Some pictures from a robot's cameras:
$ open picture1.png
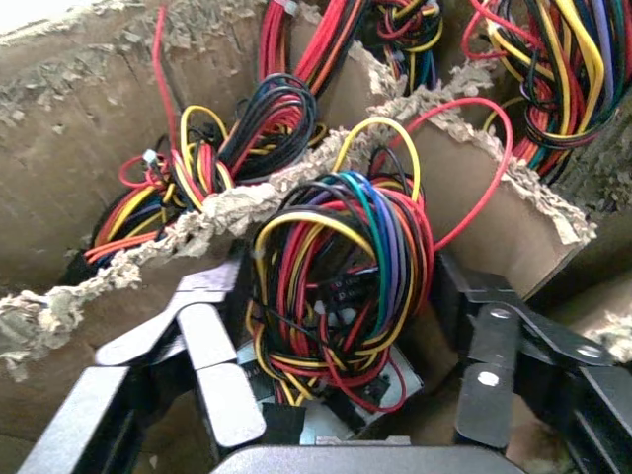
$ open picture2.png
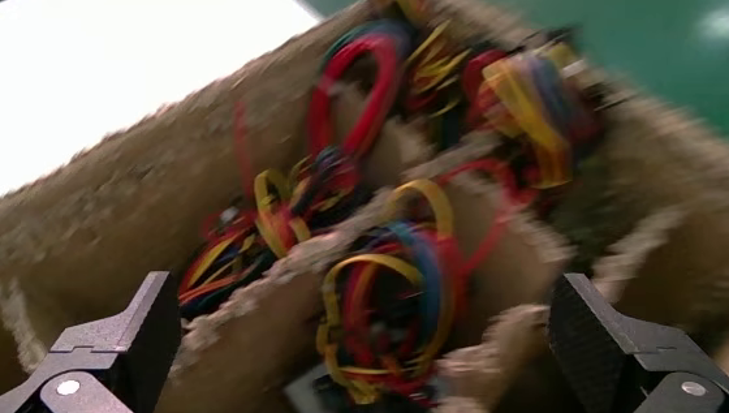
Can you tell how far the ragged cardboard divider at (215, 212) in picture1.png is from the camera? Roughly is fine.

It's about 6 inches away.

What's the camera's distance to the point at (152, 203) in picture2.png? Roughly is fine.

Around 11 inches.

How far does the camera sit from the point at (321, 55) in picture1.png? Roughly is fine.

It's about 7 inches away.

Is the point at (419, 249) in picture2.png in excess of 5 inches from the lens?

Yes

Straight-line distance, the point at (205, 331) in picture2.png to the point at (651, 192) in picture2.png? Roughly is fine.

Approximately 9 inches.

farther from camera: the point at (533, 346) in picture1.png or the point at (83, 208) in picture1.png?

The point at (83, 208) in picture1.png is the farther one.

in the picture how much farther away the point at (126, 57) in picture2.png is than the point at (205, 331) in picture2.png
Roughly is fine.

That's about 18 inches.

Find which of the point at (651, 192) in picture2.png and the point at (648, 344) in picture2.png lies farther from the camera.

It would be the point at (651, 192) in picture2.png.

